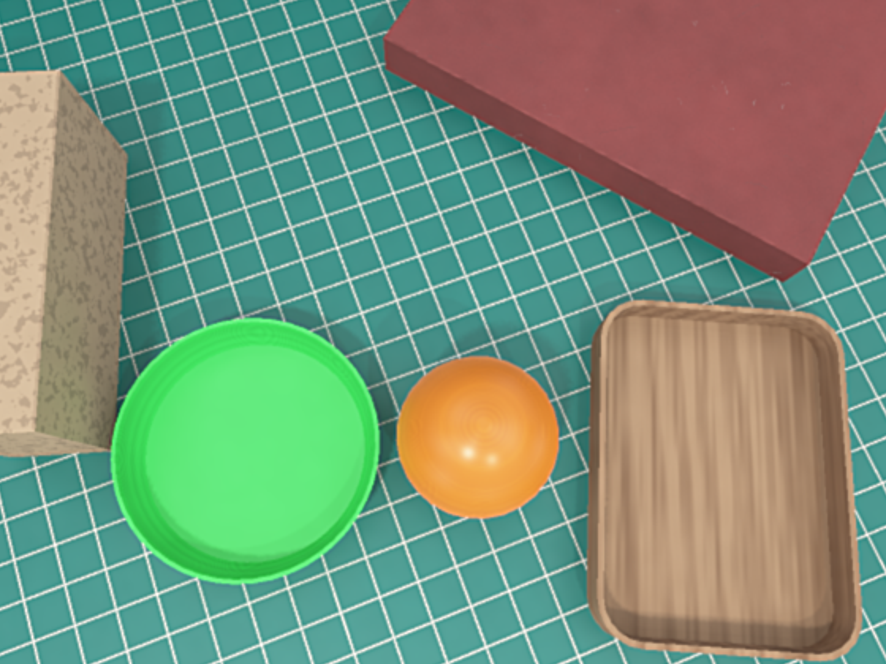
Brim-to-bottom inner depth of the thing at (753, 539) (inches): 0.6 inches
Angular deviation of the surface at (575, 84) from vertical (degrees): 90 deg
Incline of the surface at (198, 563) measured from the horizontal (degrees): 70 deg
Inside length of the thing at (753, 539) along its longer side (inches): 5.6 inches
